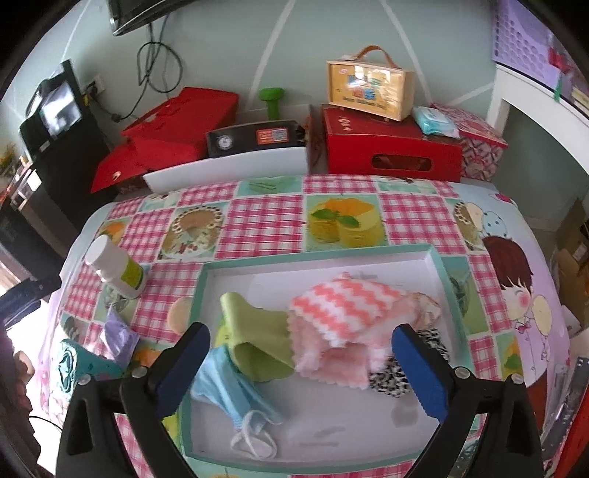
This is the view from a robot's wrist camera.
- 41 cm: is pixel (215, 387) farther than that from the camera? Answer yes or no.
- No.
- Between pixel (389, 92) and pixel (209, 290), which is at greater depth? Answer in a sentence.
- Pixel (389, 92) is more distant.
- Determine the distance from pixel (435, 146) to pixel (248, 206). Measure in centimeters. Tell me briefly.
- Looks like 41.8 cm.
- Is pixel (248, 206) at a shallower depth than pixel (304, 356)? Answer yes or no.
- No.
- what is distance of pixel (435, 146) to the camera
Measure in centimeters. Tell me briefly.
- Roughly 38.6 cm.
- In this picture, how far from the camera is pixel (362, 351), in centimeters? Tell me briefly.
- 18.7 cm.
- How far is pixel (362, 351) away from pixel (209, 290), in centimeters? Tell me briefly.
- Estimated: 19.3 cm.
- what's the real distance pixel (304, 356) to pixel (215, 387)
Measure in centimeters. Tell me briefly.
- 8.8 cm
